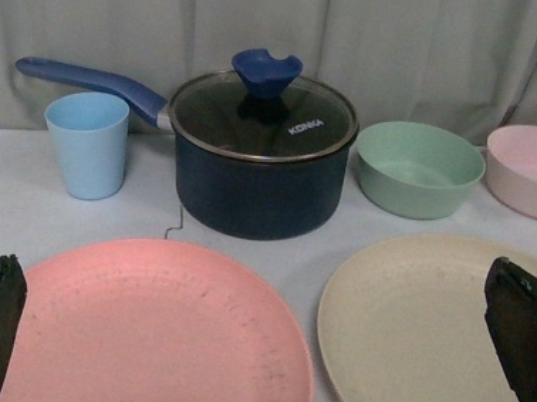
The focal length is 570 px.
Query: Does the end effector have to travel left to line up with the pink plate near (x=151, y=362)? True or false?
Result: True.
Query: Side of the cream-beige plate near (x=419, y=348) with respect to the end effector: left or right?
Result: I'm going with right.
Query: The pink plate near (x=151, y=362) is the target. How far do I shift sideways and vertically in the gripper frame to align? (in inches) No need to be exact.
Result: Move the gripper 1 in to the left and 10 in down.
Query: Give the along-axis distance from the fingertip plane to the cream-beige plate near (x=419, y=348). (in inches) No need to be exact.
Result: Something like 8 in.
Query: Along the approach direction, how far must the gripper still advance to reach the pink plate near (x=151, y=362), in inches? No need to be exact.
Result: Still 7 in.
